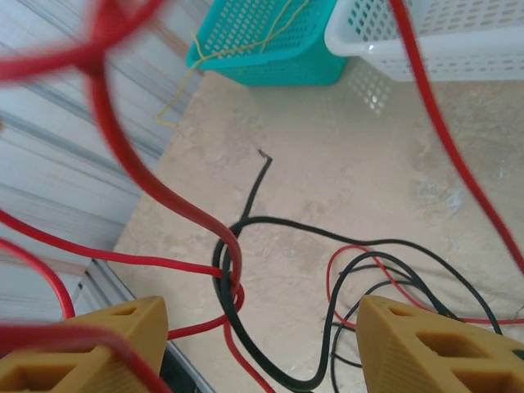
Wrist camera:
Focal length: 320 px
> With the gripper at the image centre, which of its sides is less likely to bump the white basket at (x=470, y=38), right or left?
Left
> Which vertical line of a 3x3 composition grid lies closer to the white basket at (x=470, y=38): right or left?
Right
